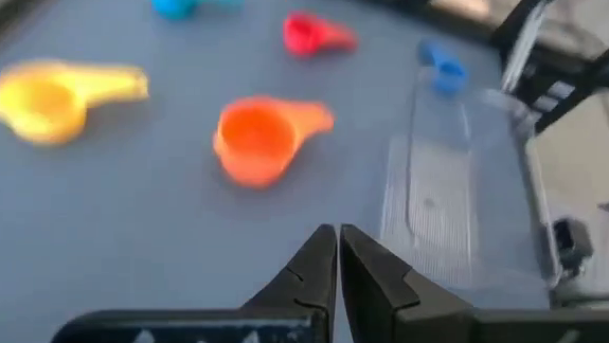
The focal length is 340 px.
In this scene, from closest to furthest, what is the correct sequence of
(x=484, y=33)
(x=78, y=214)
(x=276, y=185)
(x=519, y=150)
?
(x=78, y=214) → (x=276, y=185) → (x=519, y=150) → (x=484, y=33)

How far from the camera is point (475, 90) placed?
58.2cm

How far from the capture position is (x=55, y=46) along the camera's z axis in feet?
1.369

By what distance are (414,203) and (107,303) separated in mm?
345

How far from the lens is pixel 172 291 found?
1.017ft

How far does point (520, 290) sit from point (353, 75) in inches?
14.31

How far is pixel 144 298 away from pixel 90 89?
21.7 centimetres

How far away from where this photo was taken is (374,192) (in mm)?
422

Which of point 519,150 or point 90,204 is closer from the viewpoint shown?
point 90,204

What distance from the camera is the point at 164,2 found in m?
0.480

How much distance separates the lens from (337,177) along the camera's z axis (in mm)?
420

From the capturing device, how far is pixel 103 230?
323 mm

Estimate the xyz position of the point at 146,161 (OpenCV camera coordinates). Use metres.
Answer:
(-0.169, -0.011, 0.369)

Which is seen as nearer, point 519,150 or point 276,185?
point 276,185

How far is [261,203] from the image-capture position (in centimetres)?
37.7

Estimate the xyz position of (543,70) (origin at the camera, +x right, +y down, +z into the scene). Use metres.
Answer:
(0.481, -0.203, 0.682)

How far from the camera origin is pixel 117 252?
1.035 feet

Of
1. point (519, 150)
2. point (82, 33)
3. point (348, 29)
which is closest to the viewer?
point (82, 33)

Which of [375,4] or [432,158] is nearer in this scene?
[432,158]

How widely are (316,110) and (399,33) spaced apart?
1.022ft

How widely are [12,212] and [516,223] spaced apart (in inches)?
22.43

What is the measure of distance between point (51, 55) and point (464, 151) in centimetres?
55.2

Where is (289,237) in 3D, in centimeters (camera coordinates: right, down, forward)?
(-1.5, 7.0, 36.4)
